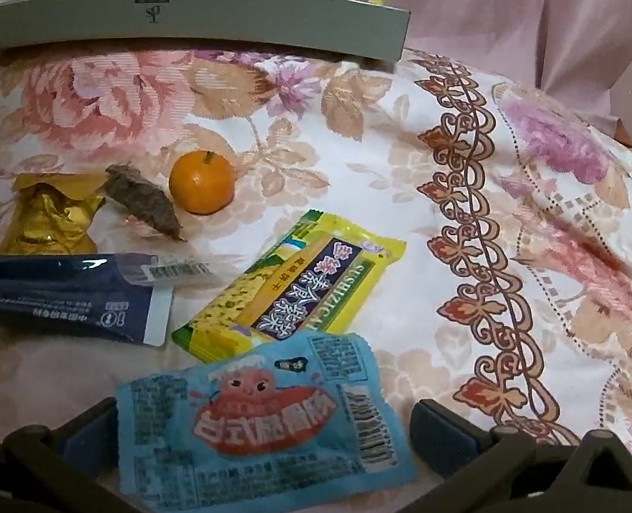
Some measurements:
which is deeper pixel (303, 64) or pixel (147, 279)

pixel (303, 64)

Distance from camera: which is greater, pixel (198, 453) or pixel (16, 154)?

pixel (16, 154)

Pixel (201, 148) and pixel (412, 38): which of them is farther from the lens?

pixel (412, 38)

